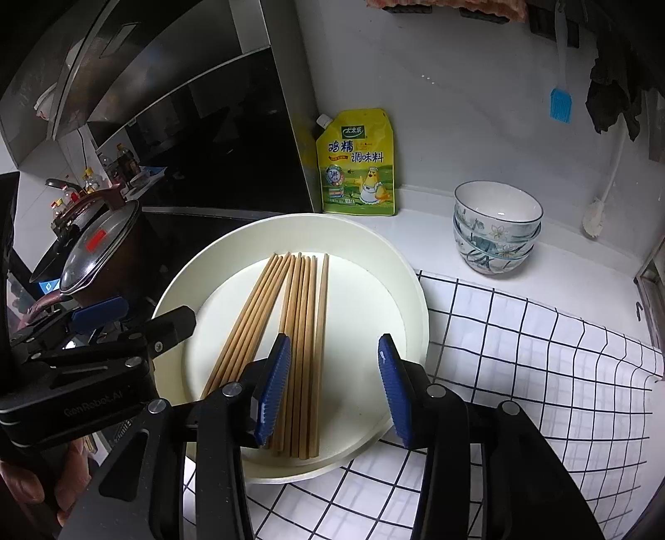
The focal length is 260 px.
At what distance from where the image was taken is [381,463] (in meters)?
0.191

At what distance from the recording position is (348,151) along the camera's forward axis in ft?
1.185

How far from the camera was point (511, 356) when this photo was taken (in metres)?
0.228

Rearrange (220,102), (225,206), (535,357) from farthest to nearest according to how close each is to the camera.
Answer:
(225,206), (220,102), (535,357)

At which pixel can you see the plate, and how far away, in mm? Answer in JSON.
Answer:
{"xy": [399, 270], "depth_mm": 243}

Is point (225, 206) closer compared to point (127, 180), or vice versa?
point (225, 206)

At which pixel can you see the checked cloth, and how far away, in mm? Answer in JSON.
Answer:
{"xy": [519, 353], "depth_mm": 227}

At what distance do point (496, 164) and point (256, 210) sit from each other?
1.385ft

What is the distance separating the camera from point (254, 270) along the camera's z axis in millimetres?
336

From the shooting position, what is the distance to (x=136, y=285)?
27.9 centimetres

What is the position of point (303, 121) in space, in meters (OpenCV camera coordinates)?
(-0.044, -0.238, 0.318)

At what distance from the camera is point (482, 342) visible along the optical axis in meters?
0.246

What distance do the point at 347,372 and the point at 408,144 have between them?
0.326 m

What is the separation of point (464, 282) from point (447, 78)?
273mm

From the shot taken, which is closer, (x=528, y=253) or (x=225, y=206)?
(x=528, y=253)

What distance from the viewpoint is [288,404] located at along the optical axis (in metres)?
0.214

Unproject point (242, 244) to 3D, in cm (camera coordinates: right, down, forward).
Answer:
(-12.1, -5.1, 32.0)

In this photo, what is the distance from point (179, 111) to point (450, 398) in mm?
540

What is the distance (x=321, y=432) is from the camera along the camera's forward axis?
0.650ft
